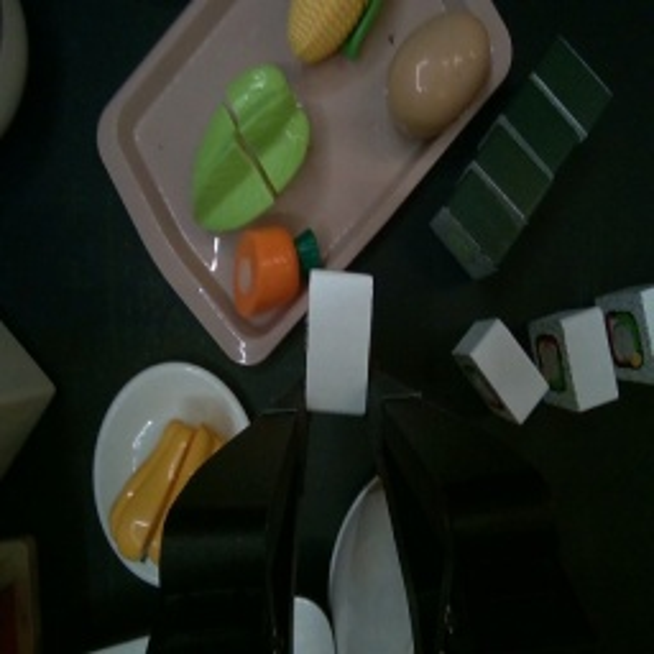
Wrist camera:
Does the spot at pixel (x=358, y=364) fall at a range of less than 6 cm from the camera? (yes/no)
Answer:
no
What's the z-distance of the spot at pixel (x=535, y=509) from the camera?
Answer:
7.2 cm
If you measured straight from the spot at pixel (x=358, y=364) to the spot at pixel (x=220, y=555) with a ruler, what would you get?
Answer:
6.8 cm
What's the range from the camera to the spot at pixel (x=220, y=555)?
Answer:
6.9 cm
